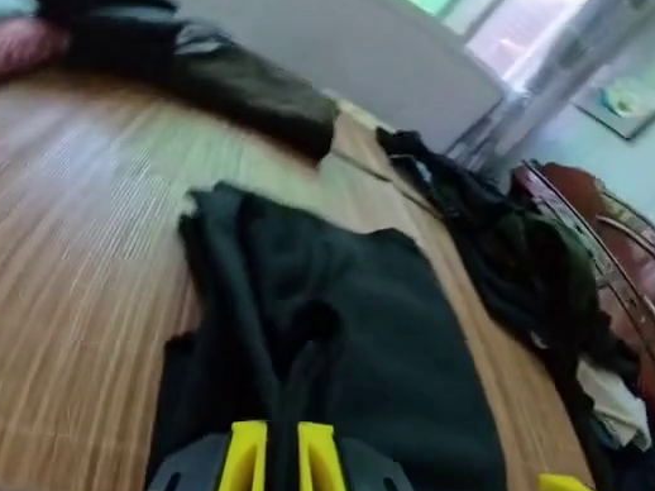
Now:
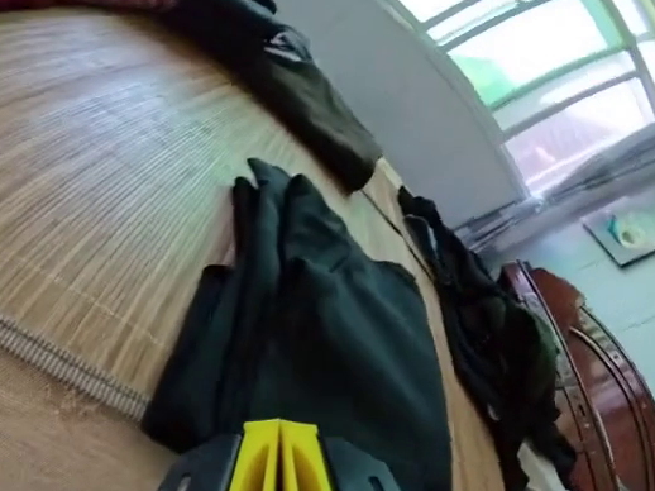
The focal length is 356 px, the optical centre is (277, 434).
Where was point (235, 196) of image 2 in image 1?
[183, 236]
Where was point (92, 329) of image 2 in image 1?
[63, 462]
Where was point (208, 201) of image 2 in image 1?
[152, 255]
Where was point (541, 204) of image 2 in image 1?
[527, 96]
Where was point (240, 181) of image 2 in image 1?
[184, 218]
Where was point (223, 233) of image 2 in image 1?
[176, 289]
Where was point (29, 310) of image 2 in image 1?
[5, 468]
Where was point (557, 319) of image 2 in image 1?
[582, 212]
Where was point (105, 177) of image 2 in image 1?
[38, 284]
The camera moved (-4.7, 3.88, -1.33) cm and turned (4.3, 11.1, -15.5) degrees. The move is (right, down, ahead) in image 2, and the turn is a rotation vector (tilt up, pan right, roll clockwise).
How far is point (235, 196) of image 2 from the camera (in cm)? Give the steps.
In image 1: (183, 236)
Lens distortion: too large to triangulate
Depth by eye ~ 26.6 cm
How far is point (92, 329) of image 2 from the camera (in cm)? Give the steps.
In image 1: (63, 462)
Lens distortion: too large to triangulate
Depth by eye ~ 14.5 cm
